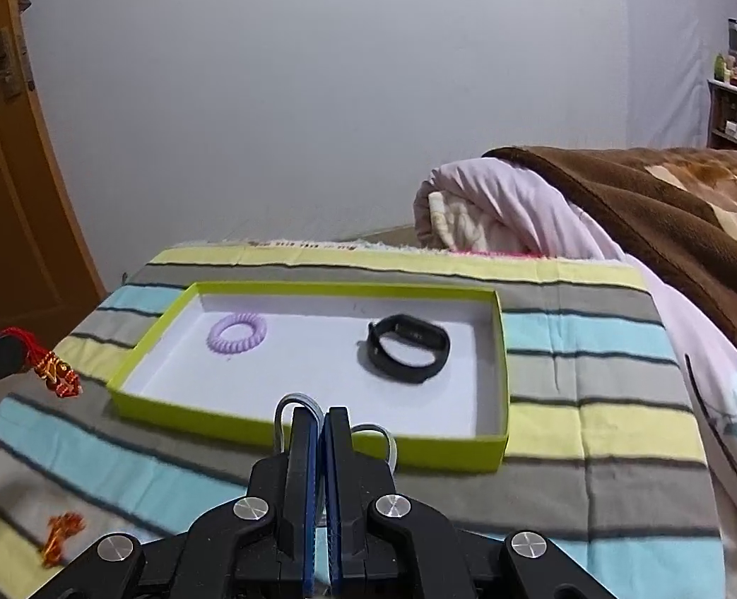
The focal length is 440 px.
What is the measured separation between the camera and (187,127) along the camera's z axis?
1167 mm

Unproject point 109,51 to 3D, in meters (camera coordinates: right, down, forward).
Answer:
(-0.740, -0.755, 0.966)

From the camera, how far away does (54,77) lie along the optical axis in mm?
949

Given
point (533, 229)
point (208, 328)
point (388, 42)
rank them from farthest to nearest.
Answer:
1. point (388, 42)
2. point (533, 229)
3. point (208, 328)

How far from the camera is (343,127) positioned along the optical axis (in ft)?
4.228

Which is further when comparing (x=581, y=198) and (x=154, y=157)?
(x=154, y=157)

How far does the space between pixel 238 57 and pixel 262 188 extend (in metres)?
0.431

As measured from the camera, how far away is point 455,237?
70.0cm

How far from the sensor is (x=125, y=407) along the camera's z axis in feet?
0.931

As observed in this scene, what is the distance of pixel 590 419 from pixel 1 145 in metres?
1.230

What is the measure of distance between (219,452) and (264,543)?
220 millimetres

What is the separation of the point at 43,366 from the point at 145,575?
0.515ft

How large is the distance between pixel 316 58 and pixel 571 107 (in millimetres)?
969

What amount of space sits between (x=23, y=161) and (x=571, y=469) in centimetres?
117.9

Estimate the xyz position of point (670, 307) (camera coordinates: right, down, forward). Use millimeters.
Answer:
(347, 6, 408)

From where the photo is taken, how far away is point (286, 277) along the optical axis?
453 mm

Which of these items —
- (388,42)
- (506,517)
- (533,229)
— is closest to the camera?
(506,517)

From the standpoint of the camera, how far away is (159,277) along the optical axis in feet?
1.582

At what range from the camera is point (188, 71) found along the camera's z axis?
3.529ft

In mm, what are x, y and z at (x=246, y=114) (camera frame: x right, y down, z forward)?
(-354, -563, 1194)

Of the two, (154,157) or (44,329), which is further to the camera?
(154,157)

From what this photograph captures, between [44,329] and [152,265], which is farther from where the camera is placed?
[44,329]

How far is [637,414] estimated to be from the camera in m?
0.257
